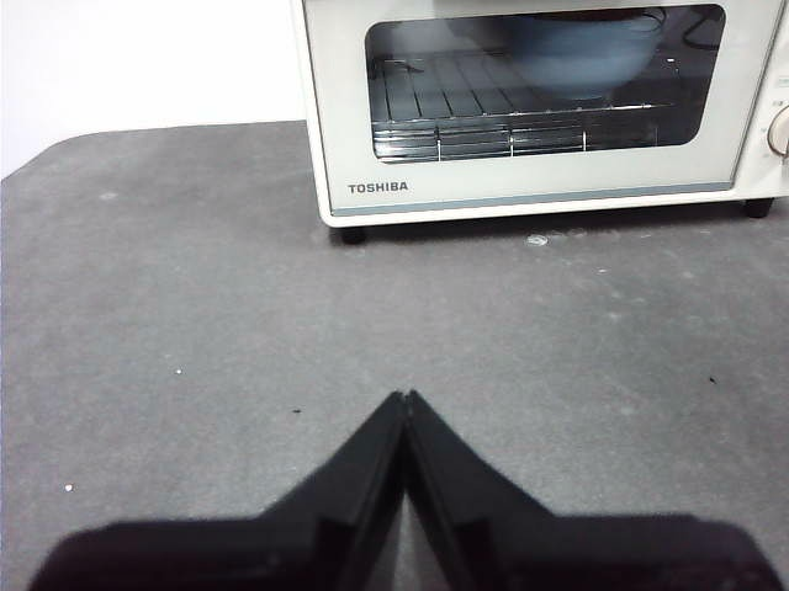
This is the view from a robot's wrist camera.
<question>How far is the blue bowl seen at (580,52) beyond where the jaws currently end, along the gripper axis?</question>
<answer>27.6 centimetres</answer>
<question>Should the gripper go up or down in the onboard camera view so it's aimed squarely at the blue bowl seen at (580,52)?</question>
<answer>up</answer>
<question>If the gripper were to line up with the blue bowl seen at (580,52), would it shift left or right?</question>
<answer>right</answer>
